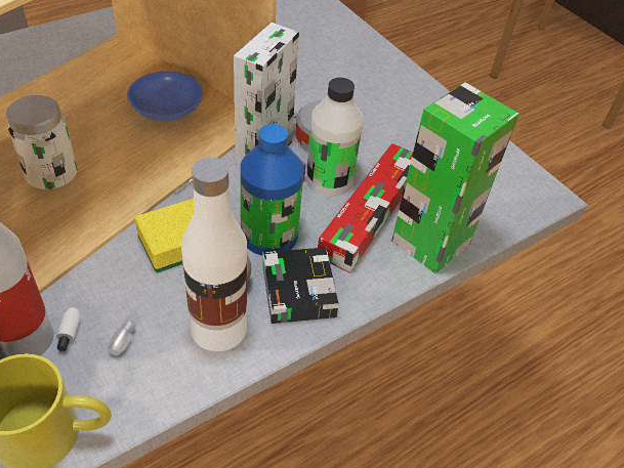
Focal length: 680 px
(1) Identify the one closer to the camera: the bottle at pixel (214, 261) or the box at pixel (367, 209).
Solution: bottle
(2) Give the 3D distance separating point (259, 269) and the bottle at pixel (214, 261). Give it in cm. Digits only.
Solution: 18.5
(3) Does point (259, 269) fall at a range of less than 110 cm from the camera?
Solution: yes
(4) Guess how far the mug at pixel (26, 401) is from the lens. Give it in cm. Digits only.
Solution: 65.1
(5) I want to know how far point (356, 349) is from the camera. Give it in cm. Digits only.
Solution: 148.0
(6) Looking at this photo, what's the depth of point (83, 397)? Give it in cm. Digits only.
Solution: 58.8
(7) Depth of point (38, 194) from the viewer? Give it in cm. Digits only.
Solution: 82.8
